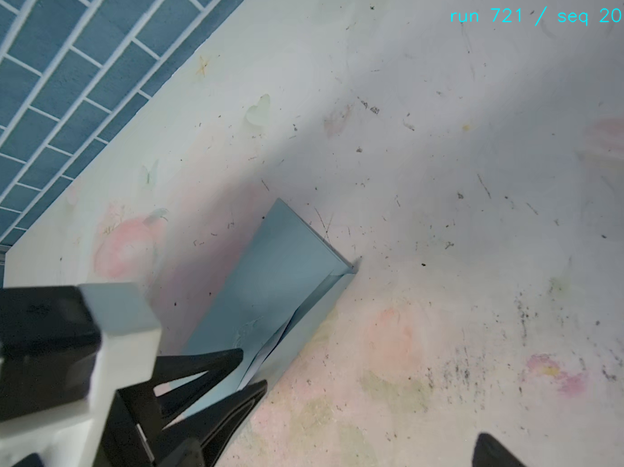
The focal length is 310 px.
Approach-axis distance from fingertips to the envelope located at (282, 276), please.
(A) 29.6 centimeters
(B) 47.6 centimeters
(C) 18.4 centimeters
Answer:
C
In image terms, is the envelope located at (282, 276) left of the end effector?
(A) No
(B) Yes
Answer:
B
